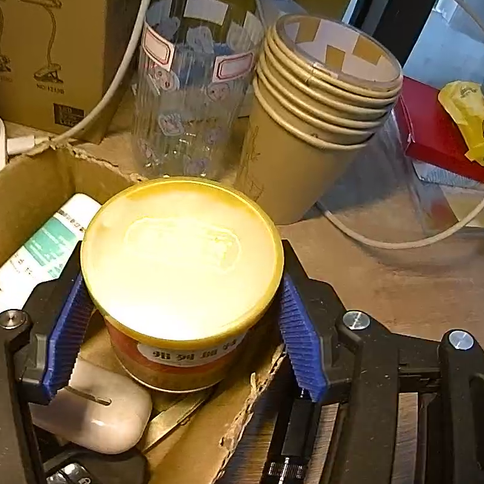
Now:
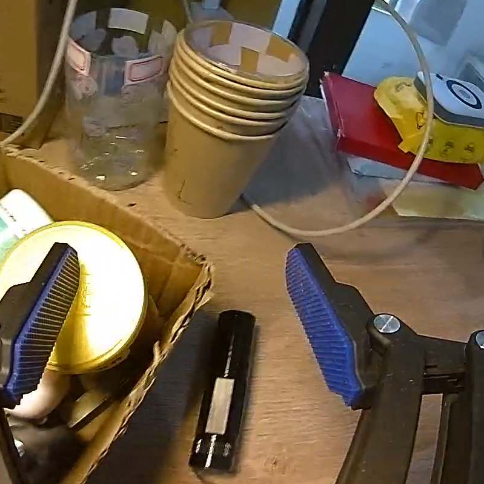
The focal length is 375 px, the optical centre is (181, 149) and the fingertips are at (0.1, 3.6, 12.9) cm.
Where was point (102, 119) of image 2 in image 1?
[174, 115]
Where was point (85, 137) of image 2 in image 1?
[157, 134]
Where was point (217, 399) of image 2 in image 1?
[293, 421]
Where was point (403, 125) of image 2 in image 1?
[469, 133]
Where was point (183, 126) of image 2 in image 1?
[270, 129]
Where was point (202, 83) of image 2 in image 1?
[296, 84]
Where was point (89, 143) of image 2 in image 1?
[160, 141]
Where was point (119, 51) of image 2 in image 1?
[193, 42]
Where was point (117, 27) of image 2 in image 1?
[193, 16]
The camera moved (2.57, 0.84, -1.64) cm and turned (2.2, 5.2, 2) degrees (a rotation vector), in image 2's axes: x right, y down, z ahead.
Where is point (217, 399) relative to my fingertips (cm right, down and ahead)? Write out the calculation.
Match in image 1: (293, 421)
Lens distortion: too large to triangulate
Depth by eye ≈ 14.5 cm
Right of the camera ≈ 1.6 cm
Down from the camera ≈ 11.6 cm
Offset = (right, down, depth) - fingertips = (1.6, 11.6, 14.5) - (0.1, 3.6, 12.9) = (1.5, 8.0, 1.6) cm
If I closed now, would that point be between the fingertips? no
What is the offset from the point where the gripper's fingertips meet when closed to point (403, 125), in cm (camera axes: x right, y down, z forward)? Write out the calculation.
Match in image 1: (469, 133)
Lens distortion: too large to triangulate
Depth by eye ≈ 28.5 cm
Right of the camera ≈ 19.4 cm
Down from the camera ≈ -2.0 cm
Offset = (right, down, depth) - fingertips = (19.4, -2.0, 28.5) - (0.1, 3.6, 12.9) = (19.3, -5.6, 15.6) cm
If I closed now, would that point be between the fingertips? no
